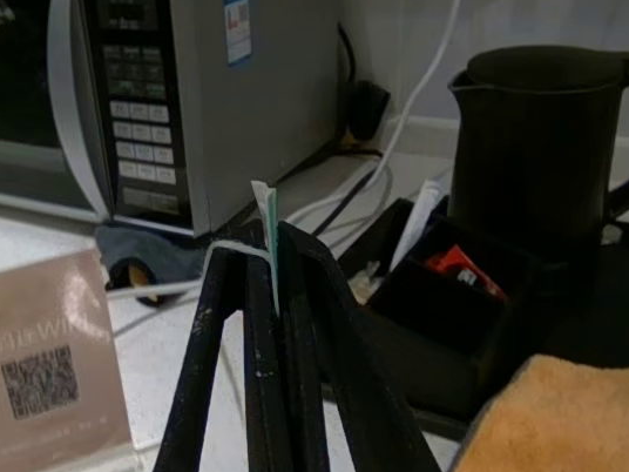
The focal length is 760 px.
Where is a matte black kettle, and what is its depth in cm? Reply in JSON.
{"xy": [539, 93], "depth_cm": 56.3}
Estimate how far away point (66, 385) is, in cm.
48.1
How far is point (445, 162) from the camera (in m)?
0.907
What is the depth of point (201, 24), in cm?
64.3
